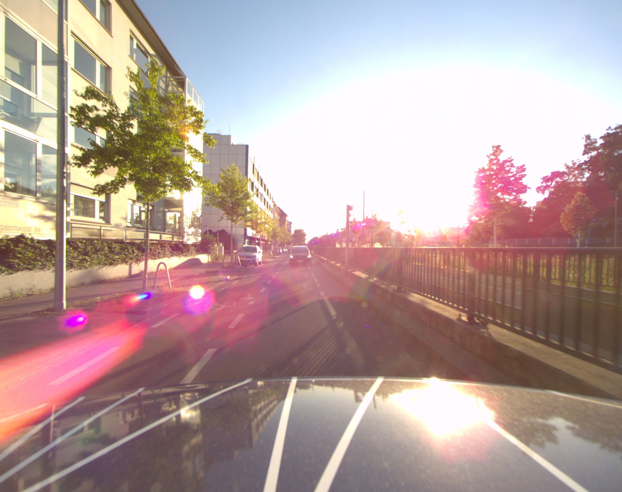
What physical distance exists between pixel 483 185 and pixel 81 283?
55.4 ft

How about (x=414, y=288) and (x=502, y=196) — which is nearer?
(x=414, y=288)

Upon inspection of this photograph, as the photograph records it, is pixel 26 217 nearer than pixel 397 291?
No

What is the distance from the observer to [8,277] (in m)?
5.72

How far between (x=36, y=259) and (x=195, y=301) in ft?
14.9

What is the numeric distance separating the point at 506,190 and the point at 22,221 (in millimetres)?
17953

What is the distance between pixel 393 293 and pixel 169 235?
1645 centimetres

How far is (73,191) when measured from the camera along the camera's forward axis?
9.79 metres

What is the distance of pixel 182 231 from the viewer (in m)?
16.5

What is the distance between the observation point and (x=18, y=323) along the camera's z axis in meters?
4.60

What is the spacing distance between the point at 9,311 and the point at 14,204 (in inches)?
124

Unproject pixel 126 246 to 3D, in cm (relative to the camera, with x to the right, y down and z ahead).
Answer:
(-877, 4, 1150)

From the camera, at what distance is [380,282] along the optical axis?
23.8 feet

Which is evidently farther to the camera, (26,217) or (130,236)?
(130,236)

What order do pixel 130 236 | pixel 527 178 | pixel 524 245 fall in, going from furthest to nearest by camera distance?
pixel 524 245 > pixel 527 178 > pixel 130 236

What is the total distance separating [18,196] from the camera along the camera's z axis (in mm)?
7825

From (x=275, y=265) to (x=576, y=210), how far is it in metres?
25.6

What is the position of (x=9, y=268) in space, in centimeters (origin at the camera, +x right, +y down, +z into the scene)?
(-757, 56, 587)

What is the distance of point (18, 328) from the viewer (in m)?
4.35

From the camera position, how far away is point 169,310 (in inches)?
252

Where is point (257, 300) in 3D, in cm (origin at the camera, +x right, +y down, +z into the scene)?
(-171, 172, 784)

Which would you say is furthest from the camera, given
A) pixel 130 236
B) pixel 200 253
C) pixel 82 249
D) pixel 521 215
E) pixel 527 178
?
pixel 521 215

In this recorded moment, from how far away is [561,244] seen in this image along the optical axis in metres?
41.9
